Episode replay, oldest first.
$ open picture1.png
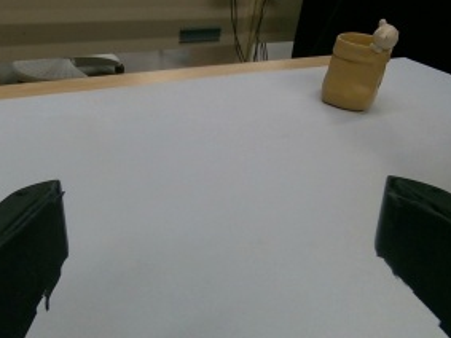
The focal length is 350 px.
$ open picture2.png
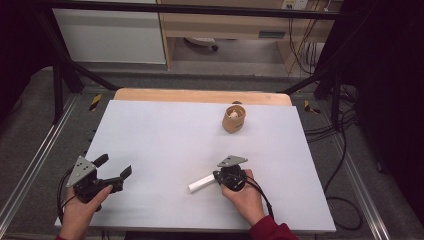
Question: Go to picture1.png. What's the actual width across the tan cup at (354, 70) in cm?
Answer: 6.3

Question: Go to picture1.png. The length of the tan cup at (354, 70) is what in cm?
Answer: 10.2

